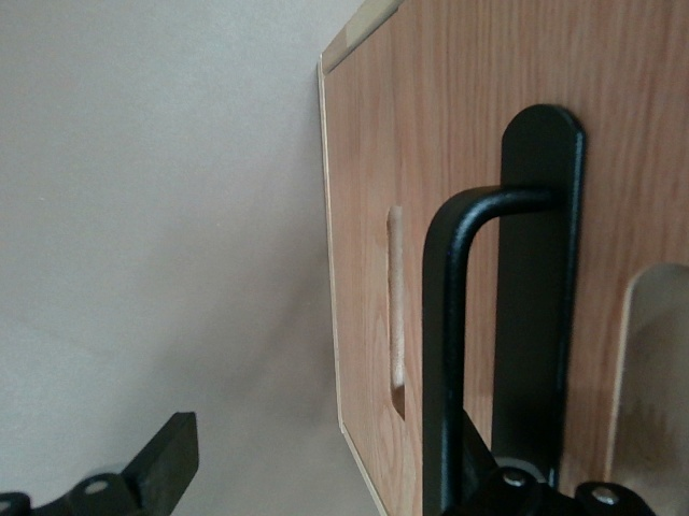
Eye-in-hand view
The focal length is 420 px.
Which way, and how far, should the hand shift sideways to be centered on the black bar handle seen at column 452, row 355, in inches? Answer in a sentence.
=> I need to move sideways to line up with the black bar handle seen at column 452, row 355, and the move is 1.5 inches to the right.
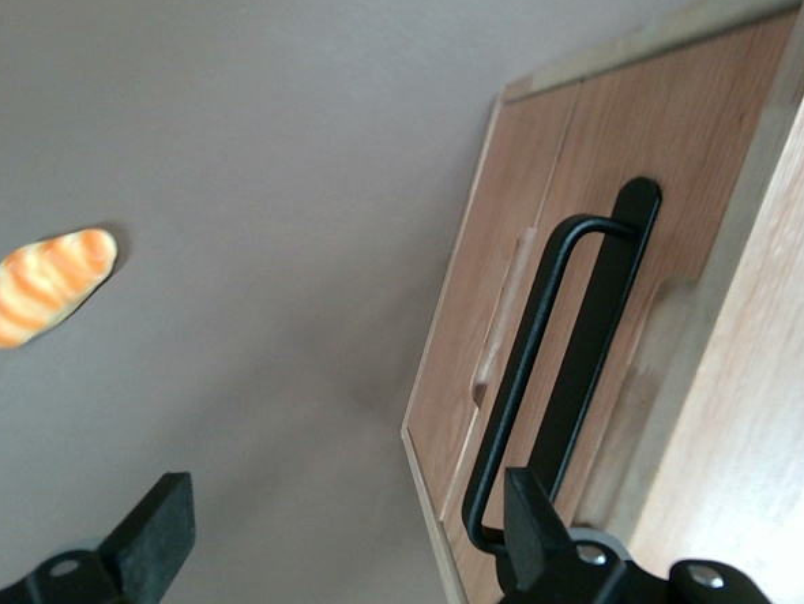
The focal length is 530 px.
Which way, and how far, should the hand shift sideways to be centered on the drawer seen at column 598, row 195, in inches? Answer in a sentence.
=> I need to move sideways to line up with the drawer seen at column 598, row 195, and the move is 4.6 inches to the right.
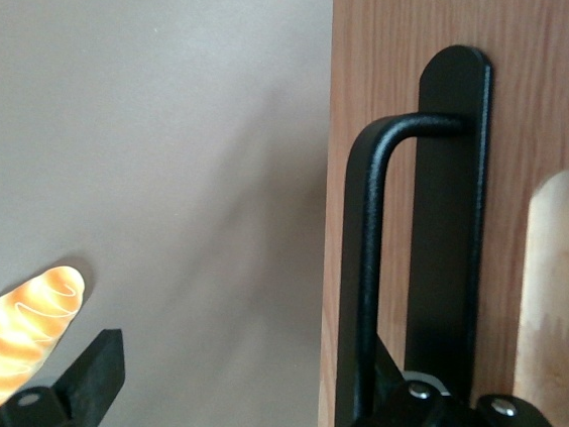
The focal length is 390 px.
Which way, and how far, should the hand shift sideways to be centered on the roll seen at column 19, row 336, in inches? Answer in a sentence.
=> I need to move sideways to line up with the roll seen at column 19, row 336, and the move is 7.1 inches to the left.
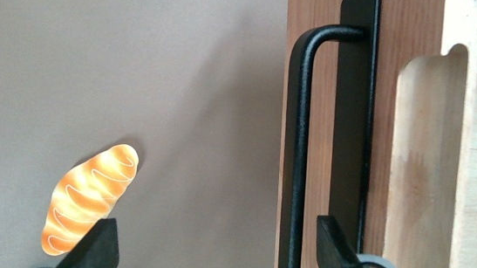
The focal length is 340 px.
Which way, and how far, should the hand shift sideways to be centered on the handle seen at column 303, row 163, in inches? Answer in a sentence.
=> I need to move sideways to line up with the handle seen at column 303, row 163, and the move is 1.6 inches to the right.
